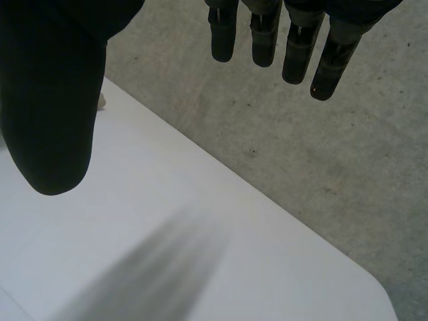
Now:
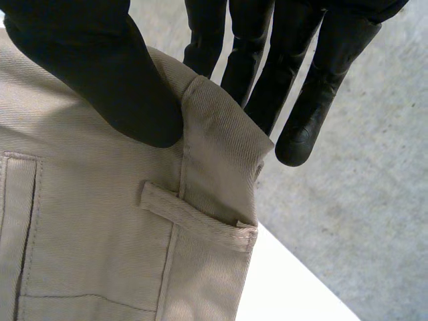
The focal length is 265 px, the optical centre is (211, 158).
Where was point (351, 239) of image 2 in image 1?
[355, 196]
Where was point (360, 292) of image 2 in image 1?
[370, 248]
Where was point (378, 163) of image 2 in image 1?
[376, 113]
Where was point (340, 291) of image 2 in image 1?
[350, 251]
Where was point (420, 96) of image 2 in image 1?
[415, 34]
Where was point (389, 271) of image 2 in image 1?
[397, 224]
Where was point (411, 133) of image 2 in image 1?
[408, 76]
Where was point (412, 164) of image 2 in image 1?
[412, 109]
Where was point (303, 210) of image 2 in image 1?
[303, 174]
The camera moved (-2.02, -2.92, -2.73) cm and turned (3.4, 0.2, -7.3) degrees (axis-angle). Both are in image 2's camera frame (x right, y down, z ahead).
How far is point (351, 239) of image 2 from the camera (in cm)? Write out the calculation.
In image 1: (355, 196)
Lens distortion: small
With the camera's turn undone = (355, 196) rotated by (-3.4, -0.2, 7.3) degrees = (349, 230)
Parallax in y = 230 − 239 = -9 px, too small to triangulate
Estimated depth ≈ 63.5 cm
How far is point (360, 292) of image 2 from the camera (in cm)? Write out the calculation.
In image 1: (370, 248)
Lens distortion: small
With the camera's turn undone = (370, 248) rotated by (-3.4, -0.2, 7.3) degrees = (359, 286)
Parallax in y = 286 − 292 = -6 px, too small to triangulate
Estimated depth ≈ 63.9 cm
